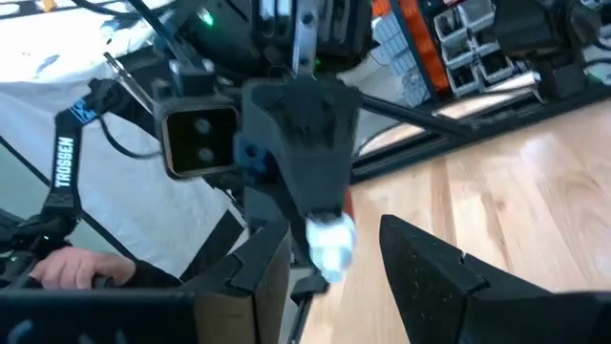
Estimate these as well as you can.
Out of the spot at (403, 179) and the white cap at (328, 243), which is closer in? the white cap at (328, 243)
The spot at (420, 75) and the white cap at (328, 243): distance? 246.8 cm
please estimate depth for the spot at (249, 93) 14.7 cm
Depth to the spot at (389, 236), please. 9.7 cm
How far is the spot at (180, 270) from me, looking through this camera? 201.1 cm
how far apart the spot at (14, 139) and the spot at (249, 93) 197.5 cm
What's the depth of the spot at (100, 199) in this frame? 178.0 cm
